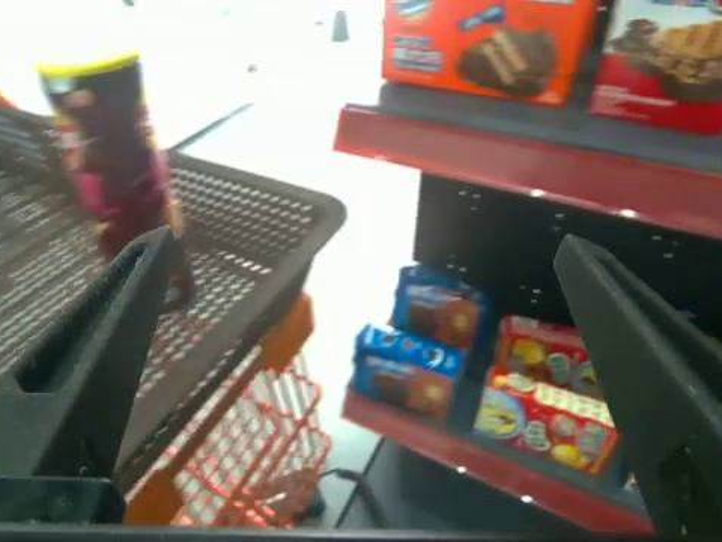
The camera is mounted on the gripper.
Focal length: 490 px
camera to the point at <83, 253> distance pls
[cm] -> 45.2 centimetres.
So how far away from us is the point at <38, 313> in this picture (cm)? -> 40.6 centimetres.
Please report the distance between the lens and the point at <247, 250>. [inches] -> 17.5 inches.
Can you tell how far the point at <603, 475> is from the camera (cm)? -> 43.7 centimetres.
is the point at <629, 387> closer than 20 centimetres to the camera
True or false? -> True.
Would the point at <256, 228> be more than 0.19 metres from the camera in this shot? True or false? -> True.
